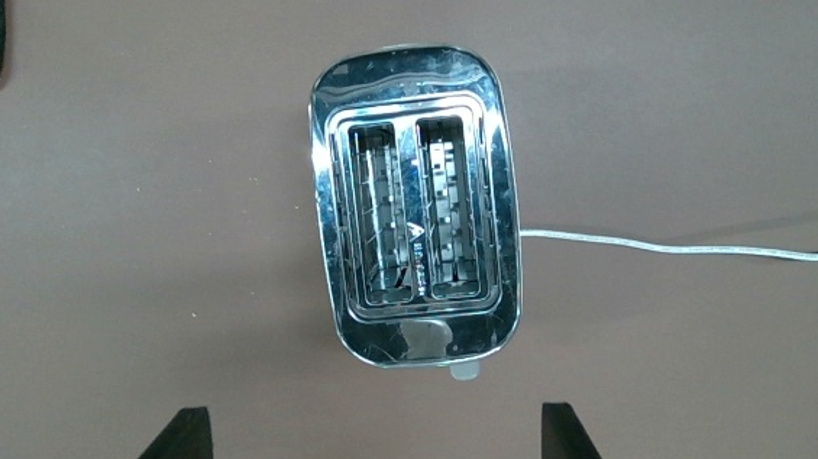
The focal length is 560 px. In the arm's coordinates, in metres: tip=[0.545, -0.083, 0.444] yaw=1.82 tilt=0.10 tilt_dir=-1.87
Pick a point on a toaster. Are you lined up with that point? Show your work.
Toaster: pixel (416, 225)
Spot straight below the gripper: (426, 264)
Error right in the image ≈ -0.007 m
Error up in the image ≈ 0.031 m
Image right, in the arm's axes = (cos(yaw), sin(yaw)) = (cos(1.82), sin(1.82)) = (-0.247, 0.969)
Image up, in the arm's axes = (-sin(yaw), cos(yaw)) = (-0.969, -0.247)
Move = error right × image right + error up × image up = -0.007 × (-0.247, 0.969) + 0.031 × (-0.969, -0.247) = (-0.028, -0.014) m
New position = tip + move = (0.545, -0.083) + (-0.028, -0.014) = (0.517, -0.097) m
Length of the move = √((-0.028)² + (-0.014)²) = 0.031 m
Lined up (within 0.02 m)? 0.031 ≥ 0.02, so no
